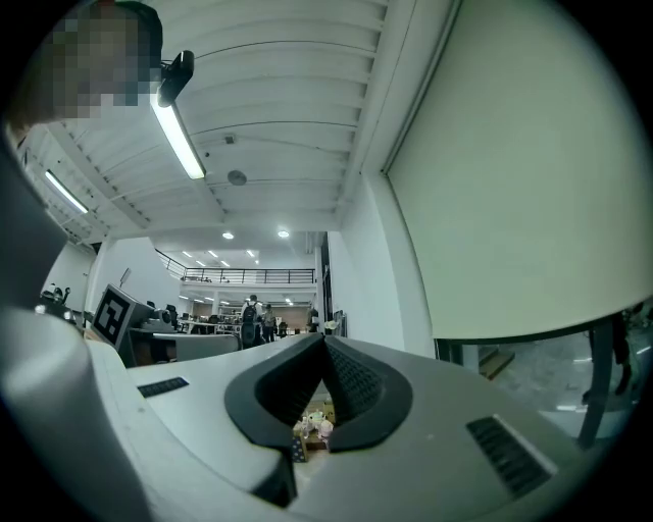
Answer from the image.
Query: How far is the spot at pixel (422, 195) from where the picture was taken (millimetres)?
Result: Roughly 884 millimetres from the viewpoint.
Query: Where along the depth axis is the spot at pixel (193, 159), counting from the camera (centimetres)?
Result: It's roughly 97.8 centimetres from the lens.
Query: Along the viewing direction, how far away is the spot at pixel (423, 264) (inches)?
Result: Roughly 36.0 inches from the viewpoint.
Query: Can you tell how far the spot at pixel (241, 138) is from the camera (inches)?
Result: Roughly 45.6 inches from the viewpoint.
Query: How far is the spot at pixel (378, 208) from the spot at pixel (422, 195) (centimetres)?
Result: It's about 35.9 centimetres.
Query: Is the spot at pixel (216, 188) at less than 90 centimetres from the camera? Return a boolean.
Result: false
